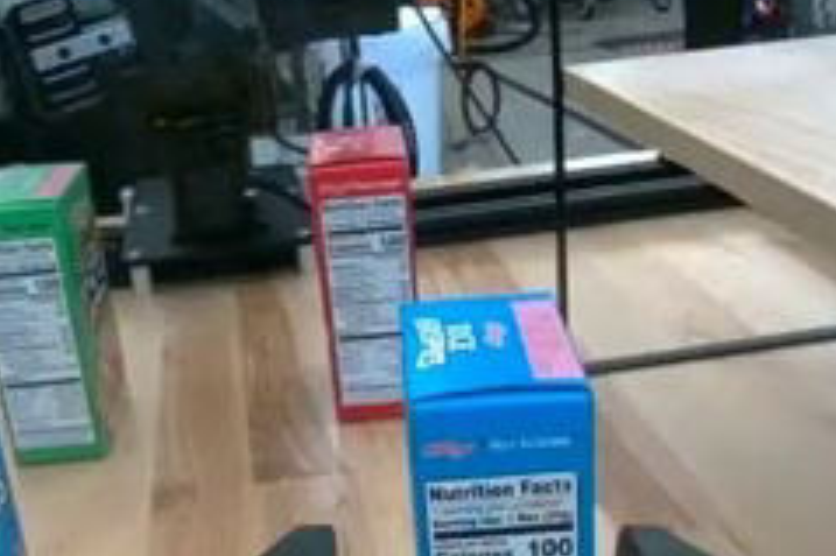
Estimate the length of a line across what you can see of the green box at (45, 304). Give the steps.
Real size ~ 13.5 cm
Edge pixels: (15, 170), (80, 460)
Apparent size = sqrt((80 - 15)**2 + (460 - 170)**2) = 297 px
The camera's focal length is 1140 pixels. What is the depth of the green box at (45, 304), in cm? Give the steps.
Distance from the camera = focal length * real size / apparent size = 1140 * 13.5 / 297 = 51.8 cm
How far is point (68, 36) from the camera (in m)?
0.541
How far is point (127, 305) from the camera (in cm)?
70.5
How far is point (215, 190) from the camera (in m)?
0.730
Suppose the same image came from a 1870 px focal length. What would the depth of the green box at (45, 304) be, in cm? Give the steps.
Distance from the camera = focal length * real size / apparent size = 1870 * 13.5 / 297 = 85.0 cm
